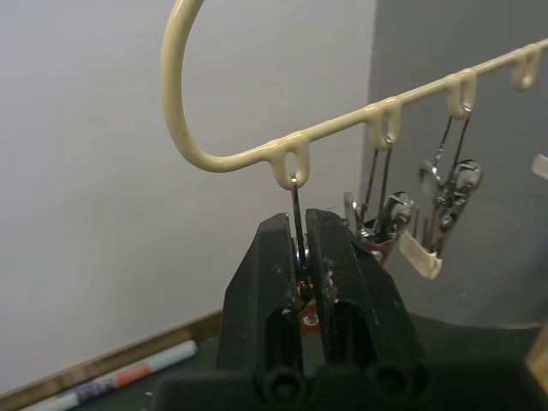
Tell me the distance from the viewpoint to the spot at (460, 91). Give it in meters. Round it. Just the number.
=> 0.18
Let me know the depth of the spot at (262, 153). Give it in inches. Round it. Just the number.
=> 5
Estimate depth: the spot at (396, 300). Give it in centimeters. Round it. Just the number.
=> 7
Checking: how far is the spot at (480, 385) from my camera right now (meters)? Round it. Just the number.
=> 0.04
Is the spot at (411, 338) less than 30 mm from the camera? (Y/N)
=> N.
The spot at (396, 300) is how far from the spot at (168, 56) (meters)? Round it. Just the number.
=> 0.09
